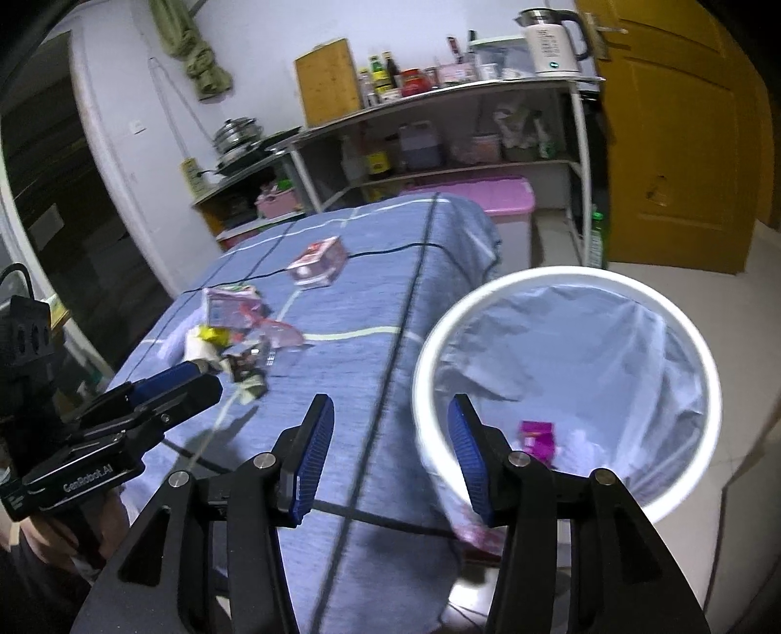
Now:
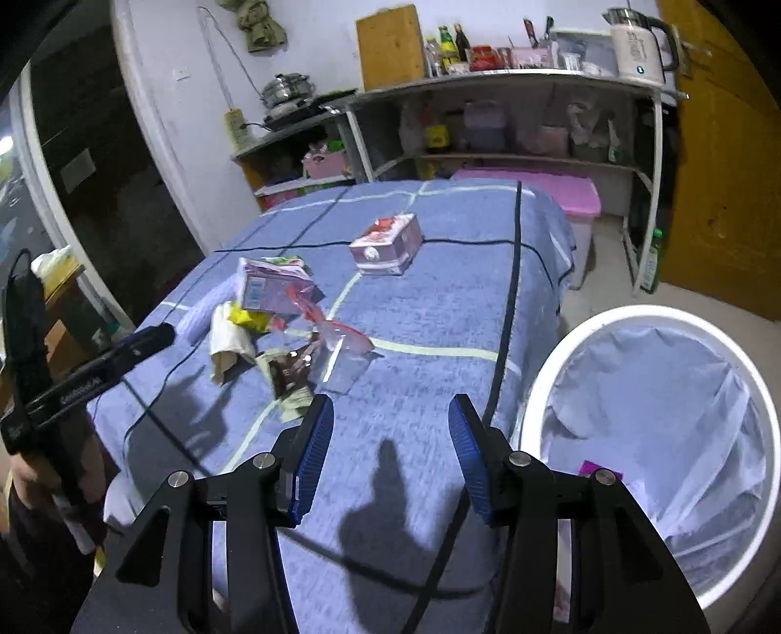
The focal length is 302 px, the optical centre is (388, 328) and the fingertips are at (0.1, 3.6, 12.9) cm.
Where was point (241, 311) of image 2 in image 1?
[207, 329]
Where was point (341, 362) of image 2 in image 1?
[283, 355]
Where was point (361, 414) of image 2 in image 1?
[296, 387]
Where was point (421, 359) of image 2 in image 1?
[340, 342]
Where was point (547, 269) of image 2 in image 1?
[459, 262]
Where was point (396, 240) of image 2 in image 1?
[322, 258]
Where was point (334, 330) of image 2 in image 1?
[274, 328]
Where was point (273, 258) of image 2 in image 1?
[231, 287]
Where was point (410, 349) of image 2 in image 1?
[332, 337]
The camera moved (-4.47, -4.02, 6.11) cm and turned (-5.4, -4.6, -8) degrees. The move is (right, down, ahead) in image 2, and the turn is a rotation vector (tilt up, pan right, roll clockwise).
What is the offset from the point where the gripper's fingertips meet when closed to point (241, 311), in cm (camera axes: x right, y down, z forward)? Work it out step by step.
Same point in image 1: (207, 329)
Lens distortion: large, but it has little effect on this depth
Corrected for the turn = (207, 329) rotated by (5.4, 4.6, 8) degrees = (241, 278)
Shift in y = 278 - 311 = -33 px
Pixels from centre = 278 - 328 = -50 px
Depth = (focal length · move down - pixels from centre · move ahead) / shift = (302 · (-4.02) - (-50) · 6.11) / (-33) = (-1214.04 - (-305.5)) / (-33) = -908.54 / (-33) = 27.5 cm
Right of the camera ≈ -14.7 cm
Down from the camera ≈ -1.7 cm
From the fingertips = (right, down, depth) - fingertips = (-14.7, -1.7, 27.5) - (0.1, 3.6, 12.9) = (-14.8, -5.3, 14.6) cm
If I closed now, would that point be between the fingertips? no
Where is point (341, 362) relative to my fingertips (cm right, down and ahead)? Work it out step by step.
Same point in image 1: (283, 355)
Lens distortion: small
Corrected for the turn = (283, 355) rotated by (5.4, 4.6, 8) degrees = (309, 313)
Shift in y = 313 - 362 = -49 px
Pixels from centre = 313 - 328 = -15 px
Depth = (focal length · move down - pixels from centre · move ahead) / shift = (302 · (-4.02) - (-15) · 6.11) / (-49) = (-1214.04 - (-91.65)) / (-49) = -1122.39 / (-49) = 22.9 cm
Right of the camera = (x - centre x) · depth / focal length = (341 - 388) · 22.9 / 302 = -3.6 cm
Down from the camera = (y - centre y) · depth / focal length = (362 - 328) · 22.9 / 302 = 2.6 cm
From the fingertips = (right, down, depth) - fingertips = (-3.6, 2.6, 22.9) - (0.1, 3.6, 12.9) = (-3.7, -1.0, 10.0) cm
If I closed now, would that point be between the fingertips? no
